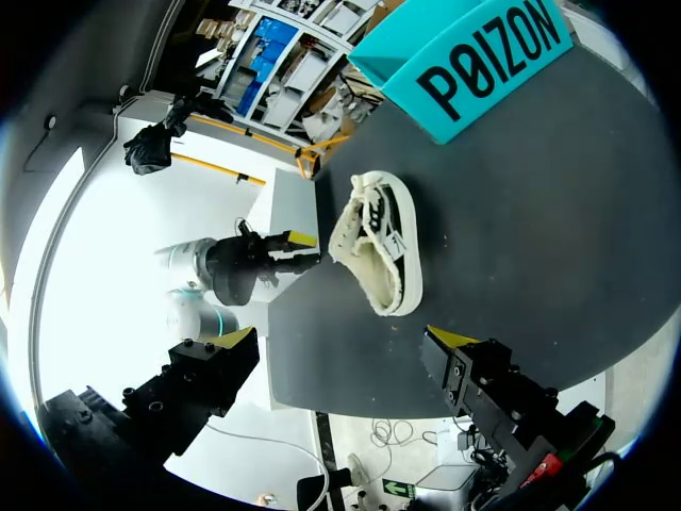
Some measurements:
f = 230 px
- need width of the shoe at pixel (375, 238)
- 0.141 m.
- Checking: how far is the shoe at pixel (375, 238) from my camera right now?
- 0.296 m.
